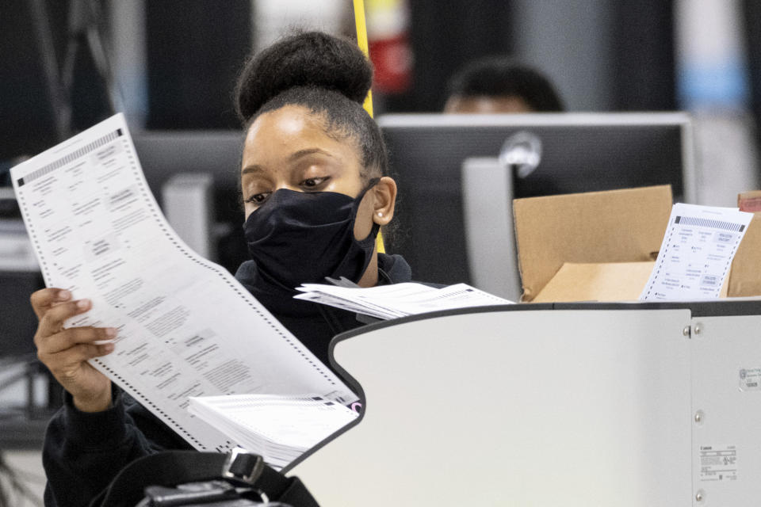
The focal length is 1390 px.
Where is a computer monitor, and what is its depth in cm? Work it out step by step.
Pixel: (529, 162)
Opposite edges: (399, 193), (691, 134)
Size in the image = sqrt((691 - 399)^2 + (193 - 134)^2) = 298 px
True size ≈ 47.4 cm
Depth = focal length * true size / size in the image = 1390 * 47.4 / 298 = 221.1 cm
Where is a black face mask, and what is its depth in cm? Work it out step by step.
Pixel: (308, 238)
Opposite edges: (246, 241), (376, 234)
Size in the image = sqrt((376 - 246)^2 + (241 - 234)^2) = 130 px
True size ≈ 15.9 cm
Depth = focal length * true size / size in the image = 1390 * 15.9 / 130 = 170.0 cm
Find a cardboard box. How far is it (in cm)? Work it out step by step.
Pixel: (590, 242)
Opposite edges: (519, 261), (667, 223)
Size in the image = sqrt((667 - 519)^2 + (261 - 223)^2) = 153 px
True size ≈ 19.1 cm
Depth = focal length * true size / size in the image = 1390 * 19.1 / 153 = 173.5 cm
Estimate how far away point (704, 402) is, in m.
1.316
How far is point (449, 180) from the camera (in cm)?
220.9
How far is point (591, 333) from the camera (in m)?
1.306
